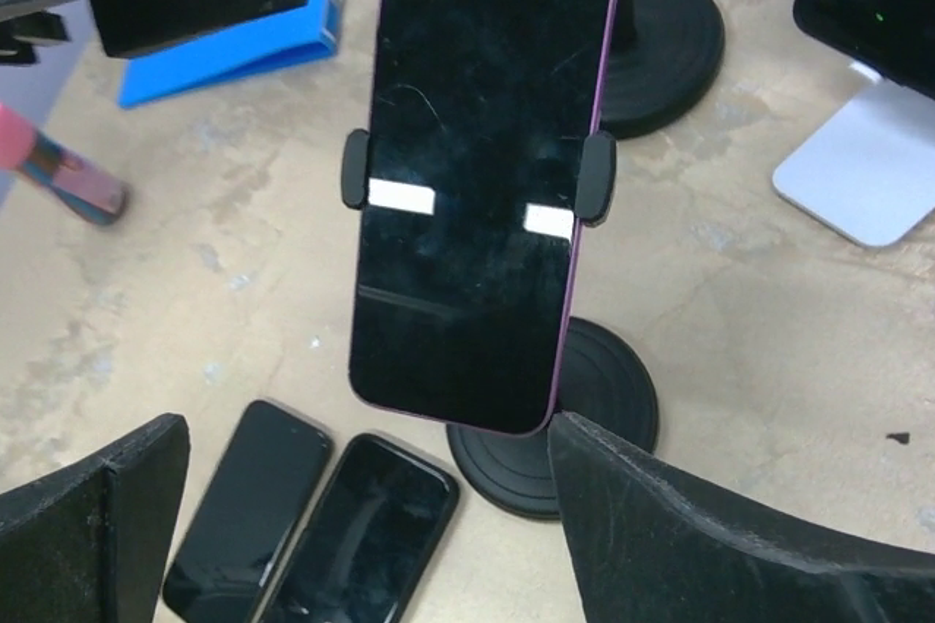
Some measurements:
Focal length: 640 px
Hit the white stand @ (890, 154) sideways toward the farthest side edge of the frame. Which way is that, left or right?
left
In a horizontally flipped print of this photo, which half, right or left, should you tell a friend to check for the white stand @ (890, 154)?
left
